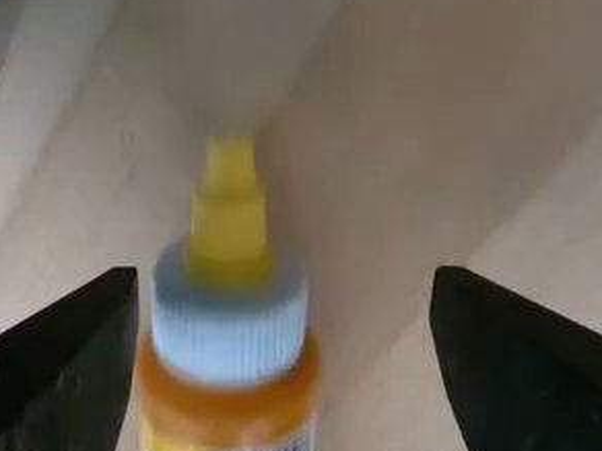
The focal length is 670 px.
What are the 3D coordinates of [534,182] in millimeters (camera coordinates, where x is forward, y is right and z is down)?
(123, 41, -8)

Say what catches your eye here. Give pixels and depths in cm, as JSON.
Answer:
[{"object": "orange food coloring bottle", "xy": [223, 406], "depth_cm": 11.1}]

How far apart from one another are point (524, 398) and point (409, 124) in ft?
0.169

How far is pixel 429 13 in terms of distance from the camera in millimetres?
107

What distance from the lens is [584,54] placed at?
11.1cm

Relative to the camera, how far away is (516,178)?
122 mm

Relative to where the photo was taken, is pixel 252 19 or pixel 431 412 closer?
pixel 252 19

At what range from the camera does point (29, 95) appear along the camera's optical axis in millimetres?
114

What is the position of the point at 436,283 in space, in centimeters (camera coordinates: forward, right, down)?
(10.9, 2.1, 0.9)

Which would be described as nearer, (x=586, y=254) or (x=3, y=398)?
(x=3, y=398)

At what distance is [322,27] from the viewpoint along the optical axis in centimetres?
10.8

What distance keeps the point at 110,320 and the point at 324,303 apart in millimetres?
57

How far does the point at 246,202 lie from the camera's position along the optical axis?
105mm

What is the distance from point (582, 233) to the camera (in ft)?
0.420

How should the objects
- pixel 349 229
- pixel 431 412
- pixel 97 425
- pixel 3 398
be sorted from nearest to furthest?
pixel 3 398, pixel 97 425, pixel 349 229, pixel 431 412

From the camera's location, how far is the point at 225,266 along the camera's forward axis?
0.106m

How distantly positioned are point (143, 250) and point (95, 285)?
0.111 feet
